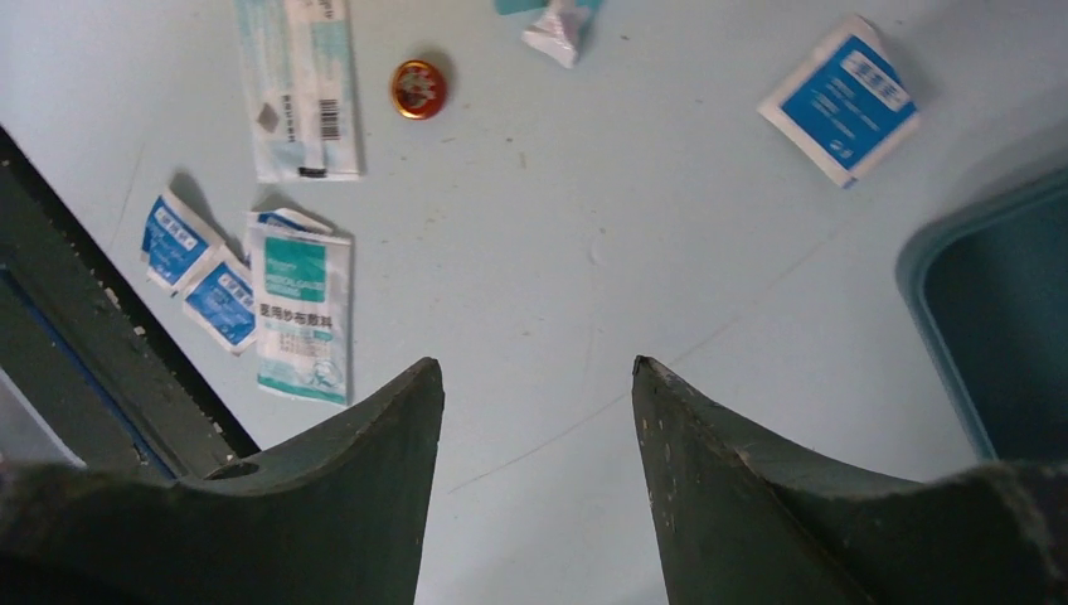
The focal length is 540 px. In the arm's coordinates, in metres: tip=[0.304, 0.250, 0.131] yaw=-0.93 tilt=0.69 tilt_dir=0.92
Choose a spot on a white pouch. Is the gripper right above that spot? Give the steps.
White pouch: pixel (299, 259)
Spot straight below the gripper: (593, 286)
Error right in the image ≈ -0.157 m
Error up in the image ≈ 0.010 m
Image right, in the arm's axes = (cos(yaw), sin(yaw)) = (cos(-0.93), sin(-0.93)) = (0.598, -0.802)
Image up, in the arm's axes = (-sin(yaw), cos(yaw)) = (0.802, 0.598)
Move = error right × image right + error up × image up = -0.157 × (0.598, -0.802) + 0.010 × (0.802, 0.598) = (-0.086, 0.132) m
Target = tip + move = (0.304, 0.250) + (-0.086, 0.132) = (0.218, 0.382) m
Length of the move = √((-0.086)² + 0.132²) = 0.158 m
Lined up (within 0.02 m)? 0.158 ≥ 0.02, so no
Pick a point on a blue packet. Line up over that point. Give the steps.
Blue packet: pixel (839, 106)
Spot straight below the gripper: (593, 286)
Error right in the image ≈ 0.097 m
Error up in the image ≈ 0.078 m
Image right, in the arm's axes = (cos(yaw), sin(yaw)) = (cos(-0.93), sin(-0.93)) = (0.598, -0.802)
Image up, in the arm's axes = (-sin(yaw), cos(yaw)) = (0.802, 0.598)
Move = error right × image right + error up × image up = 0.097 × (0.598, -0.802) + 0.078 × (0.802, 0.598) = (0.121, -0.031) m
Target = tip + move = (0.304, 0.250) + (0.121, -0.031) = (0.425, 0.219) m
Length of the move = √(0.121² + (-0.031)²) = 0.125 m
Lined up to begin with (within 0.02 m)? 0.125 ≥ 0.02, so no
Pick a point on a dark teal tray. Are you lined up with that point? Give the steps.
Dark teal tray: pixel (984, 264)
Spot straight below the gripper: (593, 286)
Error right in the image ≈ 0.160 m
Error up in the image ≈ 0.017 m
Image right, in the arm's axes = (cos(yaw), sin(yaw)) = (cos(-0.93), sin(-0.93)) = (0.598, -0.802)
Image up, in the arm's axes = (-sin(yaw), cos(yaw)) = (0.802, 0.598)
Move = error right × image right + error up × image up = 0.160 × (0.598, -0.802) + 0.017 × (0.802, 0.598) = (0.109, -0.118) m
Target = tip + move = (0.304, 0.250) + (0.109, -0.118) = (0.413, 0.132) m
Length of the move = √(0.109² + (-0.118)²) = 0.161 m
Lined up (within 0.02 m)? 0.161 ≥ 0.02, so no
